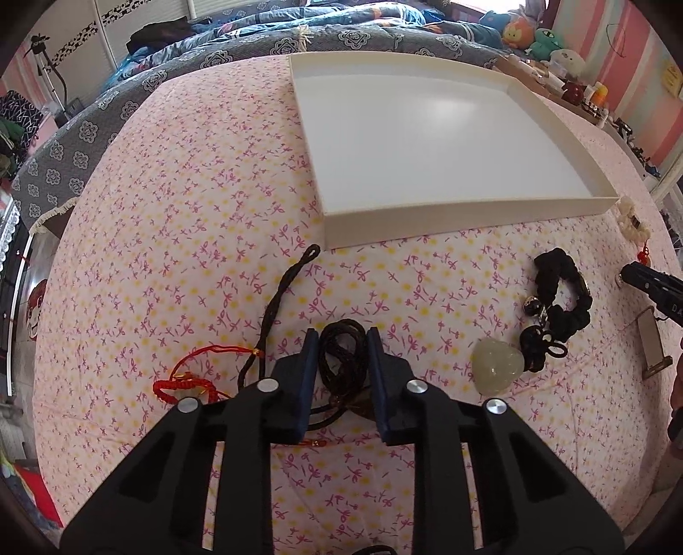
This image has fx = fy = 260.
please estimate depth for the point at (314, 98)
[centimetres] 22.2 centimetres from the camera.
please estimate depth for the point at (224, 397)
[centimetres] 11.4 centimetres from the camera.
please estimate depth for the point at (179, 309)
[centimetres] 13.2 centimetres from the camera.
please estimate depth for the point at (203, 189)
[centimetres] 17.0 centimetres from the camera.
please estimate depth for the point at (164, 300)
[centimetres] 13.4 centimetres from the camera.
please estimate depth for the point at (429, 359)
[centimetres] 12.7 centimetres from the camera.
